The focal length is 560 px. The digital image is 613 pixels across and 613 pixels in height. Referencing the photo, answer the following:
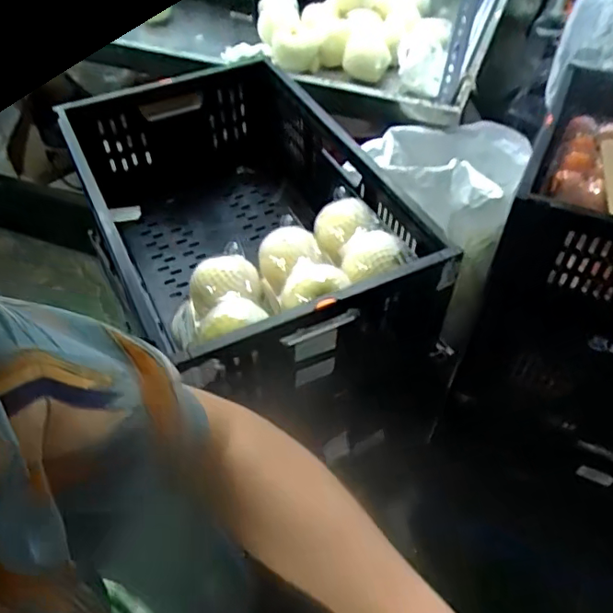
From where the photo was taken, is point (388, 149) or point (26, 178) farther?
point (26, 178)

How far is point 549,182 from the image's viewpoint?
2.838ft

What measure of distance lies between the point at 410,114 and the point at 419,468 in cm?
77.7

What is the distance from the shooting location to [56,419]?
0.234 metres

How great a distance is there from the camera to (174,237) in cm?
96.5

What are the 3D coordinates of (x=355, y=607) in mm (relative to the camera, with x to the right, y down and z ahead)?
(28, 172, 316)

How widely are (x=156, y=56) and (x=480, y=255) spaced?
815mm

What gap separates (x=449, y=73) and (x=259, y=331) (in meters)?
0.934

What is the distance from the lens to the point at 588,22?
1.168 m

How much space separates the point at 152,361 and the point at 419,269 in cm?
45.8

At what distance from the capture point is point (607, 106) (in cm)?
100.7

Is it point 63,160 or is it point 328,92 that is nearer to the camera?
point 328,92

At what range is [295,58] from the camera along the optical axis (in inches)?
46.35

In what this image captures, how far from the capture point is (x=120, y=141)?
2.949ft

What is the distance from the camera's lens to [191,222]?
1.045m

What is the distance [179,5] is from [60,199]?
67.0cm

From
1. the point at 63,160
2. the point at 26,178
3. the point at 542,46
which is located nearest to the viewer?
the point at 63,160

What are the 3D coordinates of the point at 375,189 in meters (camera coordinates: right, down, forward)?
(0.102, -0.174, 0.825)

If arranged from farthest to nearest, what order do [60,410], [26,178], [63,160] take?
[26,178]
[63,160]
[60,410]

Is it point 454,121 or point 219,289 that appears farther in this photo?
point 454,121

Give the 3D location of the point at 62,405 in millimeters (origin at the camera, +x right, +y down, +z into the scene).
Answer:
(-103, 42, 234)

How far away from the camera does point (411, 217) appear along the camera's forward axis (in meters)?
0.754

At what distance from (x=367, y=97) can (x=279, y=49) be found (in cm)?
20.7
